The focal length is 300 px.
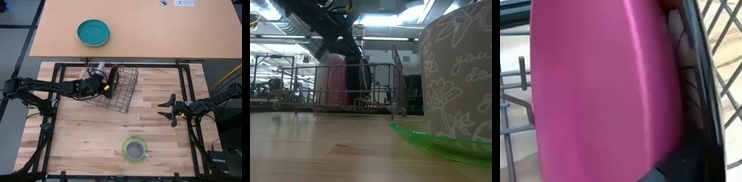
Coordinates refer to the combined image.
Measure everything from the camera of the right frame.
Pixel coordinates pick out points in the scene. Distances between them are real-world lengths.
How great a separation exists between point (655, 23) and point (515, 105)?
0.239 m

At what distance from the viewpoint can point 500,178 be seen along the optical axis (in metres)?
0.268

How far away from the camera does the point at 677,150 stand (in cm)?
8.5

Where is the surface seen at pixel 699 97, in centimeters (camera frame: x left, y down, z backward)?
(-2.3, 0.2, -8.4)

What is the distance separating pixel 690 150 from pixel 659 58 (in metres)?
0.030

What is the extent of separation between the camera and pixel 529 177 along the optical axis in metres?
0.271

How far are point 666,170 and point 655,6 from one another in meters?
0.056

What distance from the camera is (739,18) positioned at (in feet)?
1.549

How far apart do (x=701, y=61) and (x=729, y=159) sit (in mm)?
268

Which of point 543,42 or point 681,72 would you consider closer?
point 681,72

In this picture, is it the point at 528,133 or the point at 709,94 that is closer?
the point at 709,94

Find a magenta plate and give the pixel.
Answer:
(604, 82)

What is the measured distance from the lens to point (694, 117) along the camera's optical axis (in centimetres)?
9.1

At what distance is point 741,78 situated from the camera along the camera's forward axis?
39.1cm

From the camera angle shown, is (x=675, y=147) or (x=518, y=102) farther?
(x=518, y=102)

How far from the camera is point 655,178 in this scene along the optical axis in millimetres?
68

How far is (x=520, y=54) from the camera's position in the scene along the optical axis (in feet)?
1.124

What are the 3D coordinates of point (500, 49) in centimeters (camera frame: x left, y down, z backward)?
(12.0, -4.3, -34.2)
